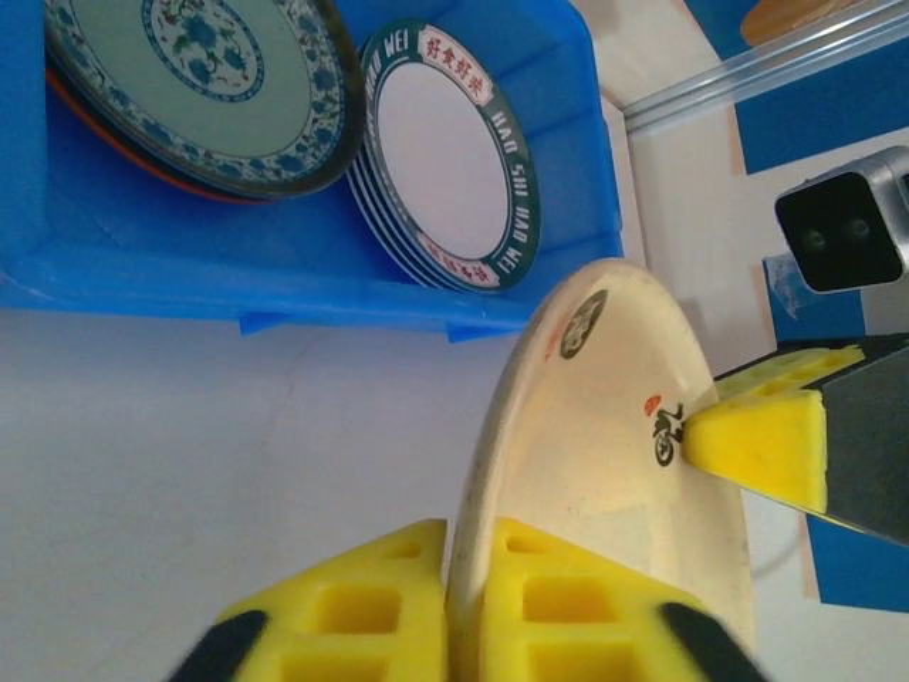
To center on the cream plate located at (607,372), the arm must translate right.
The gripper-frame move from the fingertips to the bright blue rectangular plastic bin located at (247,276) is 63 millimeters to the left, 18 millimeters up and 86 millimeters forward.
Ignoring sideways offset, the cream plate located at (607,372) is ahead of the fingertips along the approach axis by 54 millimeters.
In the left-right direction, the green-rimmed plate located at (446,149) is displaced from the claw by 10 millimeters to the left.
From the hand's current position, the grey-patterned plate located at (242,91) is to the left.
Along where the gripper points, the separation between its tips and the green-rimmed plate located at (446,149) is 324 millimeters.
